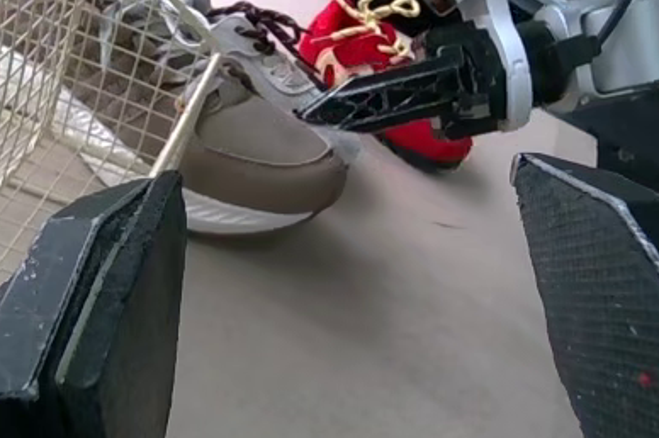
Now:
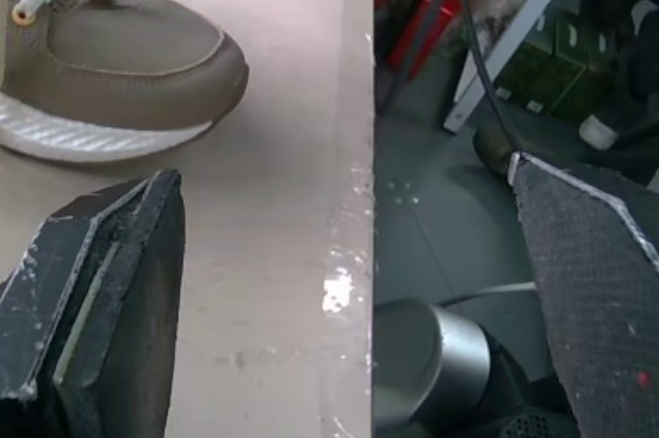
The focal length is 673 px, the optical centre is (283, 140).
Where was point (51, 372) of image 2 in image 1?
on the gripper
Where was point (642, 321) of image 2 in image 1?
on the gripper
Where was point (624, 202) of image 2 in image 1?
on the gripper
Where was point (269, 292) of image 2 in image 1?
out of view
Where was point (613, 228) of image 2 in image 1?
on the gripper
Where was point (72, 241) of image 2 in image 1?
on the gripper
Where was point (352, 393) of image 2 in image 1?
out of view
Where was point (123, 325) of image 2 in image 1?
on the gripper
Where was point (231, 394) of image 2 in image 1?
out of view
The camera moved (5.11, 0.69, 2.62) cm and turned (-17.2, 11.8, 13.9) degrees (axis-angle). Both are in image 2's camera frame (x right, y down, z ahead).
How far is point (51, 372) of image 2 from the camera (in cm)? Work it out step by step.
Same point in image 1: it moves with the camera, so can't triangulate
Depth ≈ 5.9 cm
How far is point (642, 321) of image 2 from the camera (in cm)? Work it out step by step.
Same point in image 1: it moves with the camera, so can't triangulate
Depth ≈ 6.9 cm
